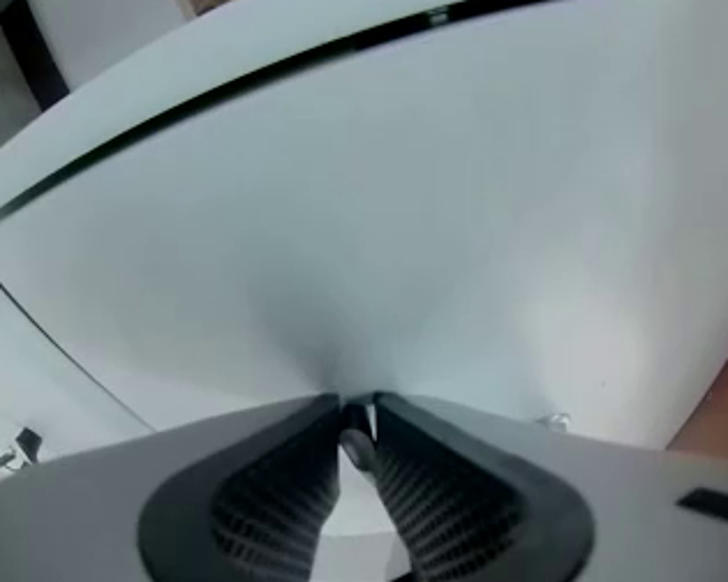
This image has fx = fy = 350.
depth separation the surface at (521, 483) to the surface at (128, 42): 35 cm
estimated depth of the surface at (84, 33): 40 cm
the surface at (58, 56) range from camera: 41 cm
the surface at (199, 5) depth (from camera): 42 cm
the surface at (528, 446) vs the surface at (135, 49) nearer: The surface at (528, 446)
d(the surface at (135, 49), the surface at (528, 446)): 70 cm
